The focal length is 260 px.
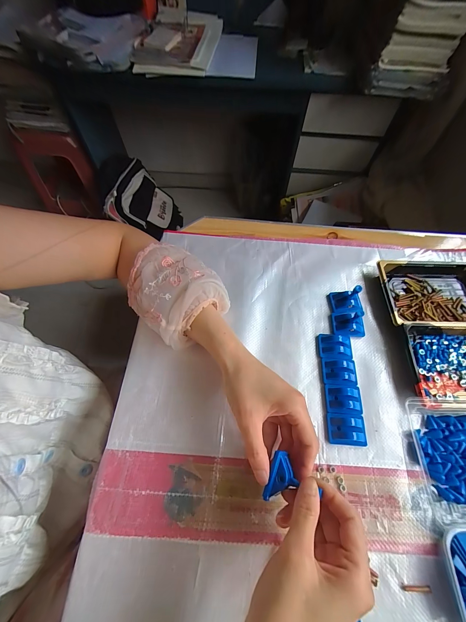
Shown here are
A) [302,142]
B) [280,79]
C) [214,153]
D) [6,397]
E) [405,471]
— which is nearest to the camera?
[6,397]

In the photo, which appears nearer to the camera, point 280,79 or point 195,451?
point 195,451

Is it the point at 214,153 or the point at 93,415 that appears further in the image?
the point at 214,153

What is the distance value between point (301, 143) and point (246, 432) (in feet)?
3.581

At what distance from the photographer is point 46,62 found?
2.613ft

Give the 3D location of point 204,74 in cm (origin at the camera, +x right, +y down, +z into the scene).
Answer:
(-8.6, -72.5, 80.0)

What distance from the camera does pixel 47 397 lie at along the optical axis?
0.305m

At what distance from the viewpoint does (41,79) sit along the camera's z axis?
0.918m

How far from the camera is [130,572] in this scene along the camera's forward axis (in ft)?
0.820

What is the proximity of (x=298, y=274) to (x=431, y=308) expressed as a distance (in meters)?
0.201

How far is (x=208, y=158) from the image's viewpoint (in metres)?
1.389

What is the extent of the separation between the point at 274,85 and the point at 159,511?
3.553ft

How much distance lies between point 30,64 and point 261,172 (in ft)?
3.331

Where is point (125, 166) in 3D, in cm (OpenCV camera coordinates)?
(-49.4, -66.3, 119.3)

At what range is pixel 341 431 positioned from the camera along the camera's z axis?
30.4 cm

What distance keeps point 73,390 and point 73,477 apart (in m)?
0.131

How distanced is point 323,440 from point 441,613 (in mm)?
172

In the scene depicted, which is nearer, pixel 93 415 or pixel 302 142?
pixel 93 415

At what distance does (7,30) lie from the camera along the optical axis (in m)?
0.824

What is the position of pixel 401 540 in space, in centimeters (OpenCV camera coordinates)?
(17.2, 23.5, 26.7)

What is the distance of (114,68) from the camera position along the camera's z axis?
0.797 meters

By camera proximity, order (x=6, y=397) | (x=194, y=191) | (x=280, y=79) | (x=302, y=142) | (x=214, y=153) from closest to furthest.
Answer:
(x=6, y=397) → (x=280, y=79) → (x=302, y=142) → (x=214, y=153) → (x=194, y=191)

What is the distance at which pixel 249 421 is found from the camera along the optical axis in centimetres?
25.3
